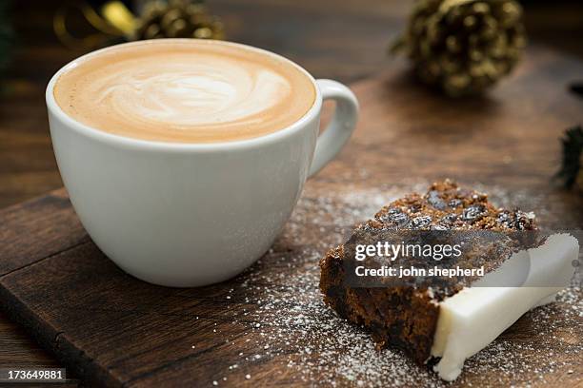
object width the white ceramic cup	9.8 cm
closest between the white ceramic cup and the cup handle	The white ceramic cup
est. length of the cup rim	9.2 cm
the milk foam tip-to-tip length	9.5 cm
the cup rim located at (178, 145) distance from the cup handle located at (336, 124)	10.9 cm
